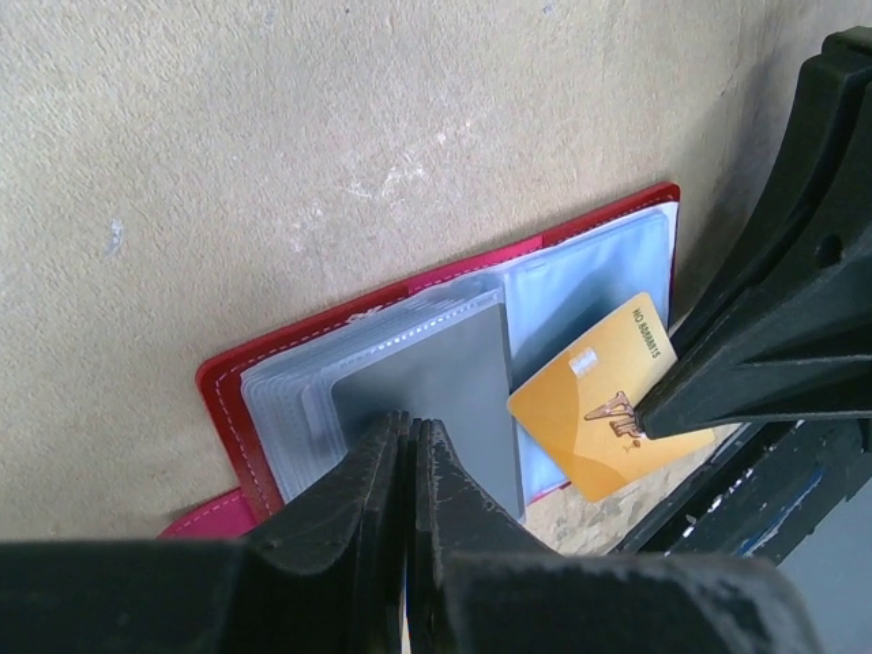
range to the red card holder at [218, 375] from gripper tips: 5 cm
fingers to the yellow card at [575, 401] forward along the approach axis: 3 cm
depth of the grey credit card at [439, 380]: 16 cm
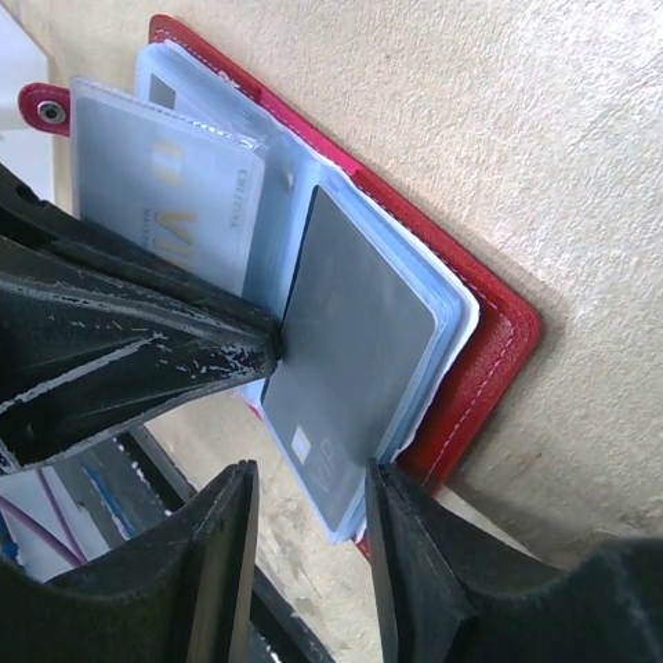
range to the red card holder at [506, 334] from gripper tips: 6 cm
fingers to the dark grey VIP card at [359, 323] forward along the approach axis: 3 cm
